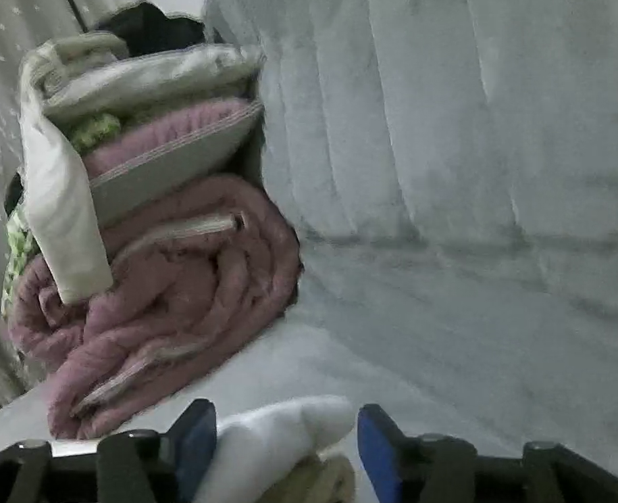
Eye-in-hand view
How far away from the viewer does the surface at x=467, y=374 sit?
(A) 63 millimetres
(B) 113 millimetres
(C) 203 millimetres
(D) 365 millimetres

D

By how much does the camera's distance to the surface at x=275, y=124 exceed its distance to the surface at x=331, y=147?
(A) 2081 millimetres
(B) 434 millimetres
(C) 950 millimetres
(D) 198 millimetres

D

what depth is the surface at x=17, y=56 at
(A) 2059 millimetres
(B) 4086 millimetres
(C) 1037 millimetres

A

Who's farther from the camera here, the surface at x=356, y=25 or the surface at x=190, y=236?
(A) the surface at x=356, y=25
(B) the surface at x=190, y=236

B

How far back from the lens is the surface at x=406, y=382?
(A) 716 millimetres
(B) 265 millimetres
(C) 436 millimetres
(D) 161 millimetres

C

how far is it the surface at x=356, y=25 to the surface at x=17, y=56
(A) 2301 millimetres
(B) 520 millimetres
(C) 1094 millimetres
(D) 4839 millimetres

A

